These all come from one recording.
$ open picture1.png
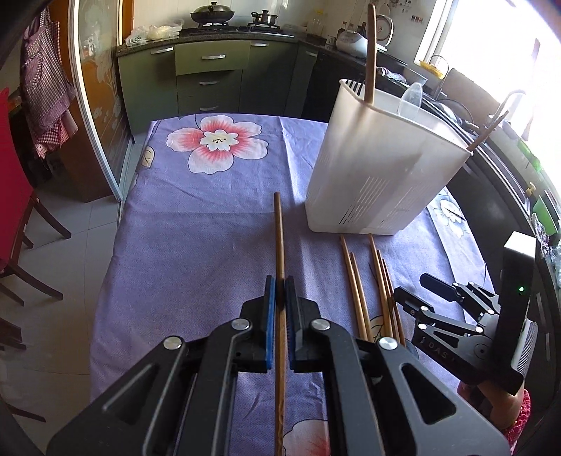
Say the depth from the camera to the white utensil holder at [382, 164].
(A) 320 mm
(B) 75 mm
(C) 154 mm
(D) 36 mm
C
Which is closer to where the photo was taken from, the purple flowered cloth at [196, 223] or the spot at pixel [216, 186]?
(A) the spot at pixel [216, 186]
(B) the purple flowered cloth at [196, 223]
B
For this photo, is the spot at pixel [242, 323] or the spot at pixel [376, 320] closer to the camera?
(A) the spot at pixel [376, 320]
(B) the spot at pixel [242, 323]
B
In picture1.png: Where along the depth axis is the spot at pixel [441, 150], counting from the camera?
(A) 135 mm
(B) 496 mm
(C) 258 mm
A
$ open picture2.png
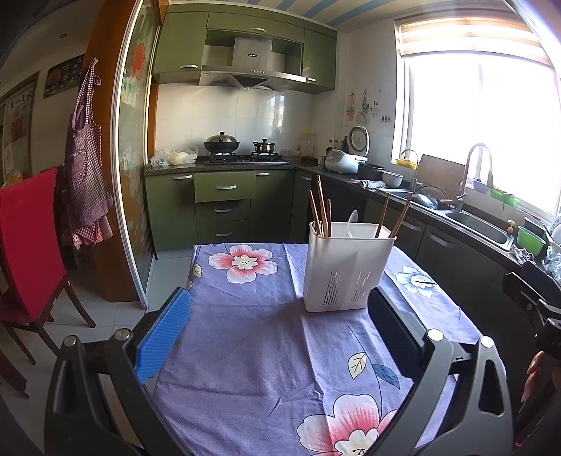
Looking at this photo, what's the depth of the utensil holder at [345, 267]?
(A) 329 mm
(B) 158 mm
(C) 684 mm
A
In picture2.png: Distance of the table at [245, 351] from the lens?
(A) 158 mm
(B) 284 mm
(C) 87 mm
B
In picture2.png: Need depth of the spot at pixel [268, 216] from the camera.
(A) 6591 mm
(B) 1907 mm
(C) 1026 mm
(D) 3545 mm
B
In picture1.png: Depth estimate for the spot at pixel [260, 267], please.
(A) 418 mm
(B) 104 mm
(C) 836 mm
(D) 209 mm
D
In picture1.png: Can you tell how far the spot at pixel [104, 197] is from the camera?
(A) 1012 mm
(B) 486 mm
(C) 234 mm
A
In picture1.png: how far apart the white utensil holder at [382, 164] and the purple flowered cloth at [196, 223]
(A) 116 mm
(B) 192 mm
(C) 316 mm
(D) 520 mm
B
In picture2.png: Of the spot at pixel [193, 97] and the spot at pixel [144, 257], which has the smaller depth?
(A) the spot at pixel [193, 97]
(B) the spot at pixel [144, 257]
B
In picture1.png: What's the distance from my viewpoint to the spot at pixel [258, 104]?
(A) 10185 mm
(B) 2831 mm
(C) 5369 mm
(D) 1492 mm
D
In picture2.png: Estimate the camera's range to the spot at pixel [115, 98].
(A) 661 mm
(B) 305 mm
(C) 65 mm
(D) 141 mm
A
